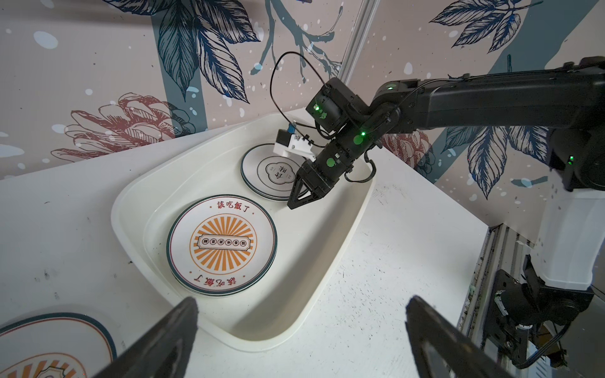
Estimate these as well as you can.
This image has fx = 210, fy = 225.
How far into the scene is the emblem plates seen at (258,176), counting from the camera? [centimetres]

50.5 cm

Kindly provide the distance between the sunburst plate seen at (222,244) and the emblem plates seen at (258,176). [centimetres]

17.8 cm

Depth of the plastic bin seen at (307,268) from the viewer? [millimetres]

407 mm

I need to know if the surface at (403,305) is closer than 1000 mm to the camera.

yep

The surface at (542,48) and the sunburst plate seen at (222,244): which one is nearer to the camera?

the sunburst plate seen at (222,244)

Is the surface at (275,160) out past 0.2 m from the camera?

yep

